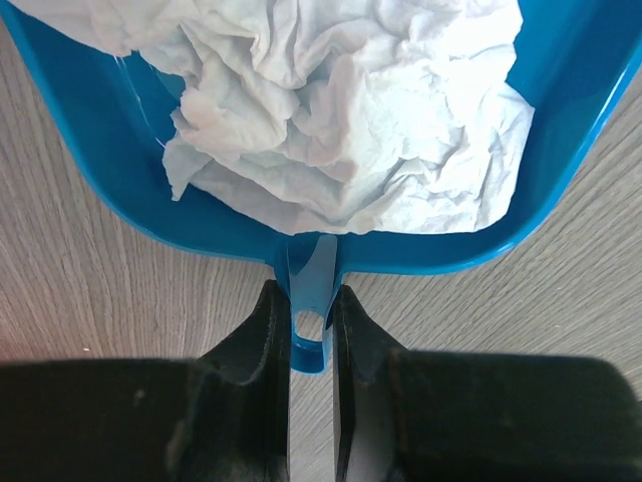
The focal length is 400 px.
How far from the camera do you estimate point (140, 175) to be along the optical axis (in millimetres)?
113

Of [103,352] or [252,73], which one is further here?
[103,352]

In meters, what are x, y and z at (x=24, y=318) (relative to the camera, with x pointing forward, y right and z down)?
(0.203, -0.155, 0.039)

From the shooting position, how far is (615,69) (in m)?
0.075

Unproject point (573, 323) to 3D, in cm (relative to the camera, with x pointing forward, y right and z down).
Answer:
(16.0, 10.3, 3.3)

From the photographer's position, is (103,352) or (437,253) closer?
(437,253)

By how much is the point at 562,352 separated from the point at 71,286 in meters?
0.224

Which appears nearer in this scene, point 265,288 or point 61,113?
point 61,113

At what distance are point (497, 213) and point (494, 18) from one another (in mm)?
43

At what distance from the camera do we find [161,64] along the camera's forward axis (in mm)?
85

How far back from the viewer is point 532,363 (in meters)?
0.035

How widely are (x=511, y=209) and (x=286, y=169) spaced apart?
0.058 metres

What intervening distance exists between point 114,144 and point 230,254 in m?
0.043

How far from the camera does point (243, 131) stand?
3.41 inches

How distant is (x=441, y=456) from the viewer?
0.099 feet

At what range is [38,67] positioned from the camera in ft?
0.269

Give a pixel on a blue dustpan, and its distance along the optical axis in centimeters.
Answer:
[90,151], 9.7 centimeters

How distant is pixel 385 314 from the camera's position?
0.168m
